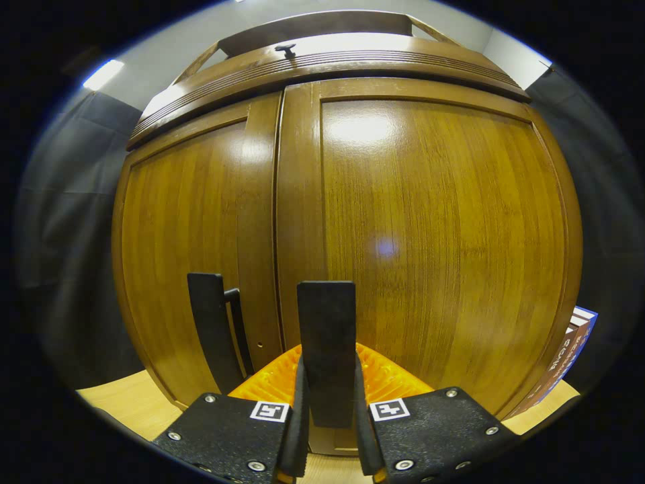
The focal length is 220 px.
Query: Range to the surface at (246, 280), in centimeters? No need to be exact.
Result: Its depth is about 15 centimeters.
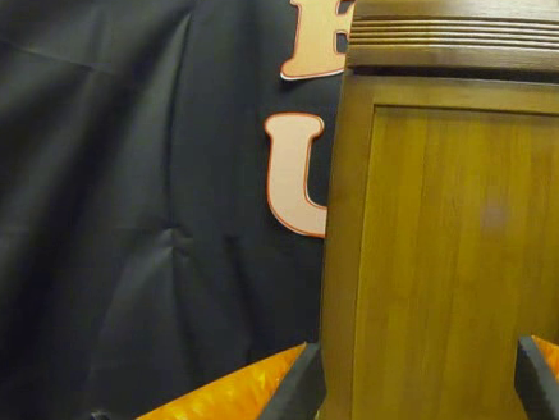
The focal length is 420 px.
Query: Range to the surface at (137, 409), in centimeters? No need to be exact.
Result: Its depth is about 89 centimeters.
